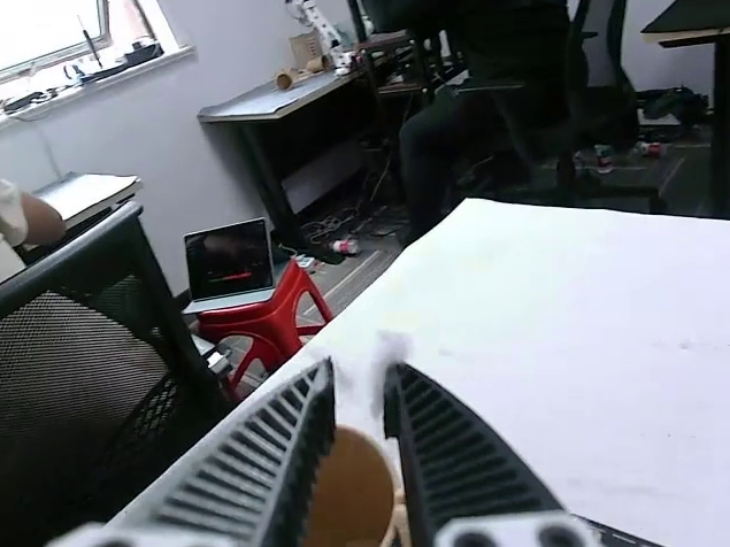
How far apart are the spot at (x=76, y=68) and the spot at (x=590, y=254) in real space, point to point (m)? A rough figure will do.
2.0

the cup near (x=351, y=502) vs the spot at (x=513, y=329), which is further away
spot at (x=513, y=329)

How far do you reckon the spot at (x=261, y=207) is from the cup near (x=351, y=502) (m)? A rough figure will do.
2.3

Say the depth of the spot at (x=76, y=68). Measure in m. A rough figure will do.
1.9

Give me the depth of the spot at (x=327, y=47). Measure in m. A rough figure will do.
2.2

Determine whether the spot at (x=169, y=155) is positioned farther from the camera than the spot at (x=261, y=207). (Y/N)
N

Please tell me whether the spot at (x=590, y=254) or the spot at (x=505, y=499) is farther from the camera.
spot at (x=590, y=254)

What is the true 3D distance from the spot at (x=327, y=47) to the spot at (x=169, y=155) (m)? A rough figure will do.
0.8

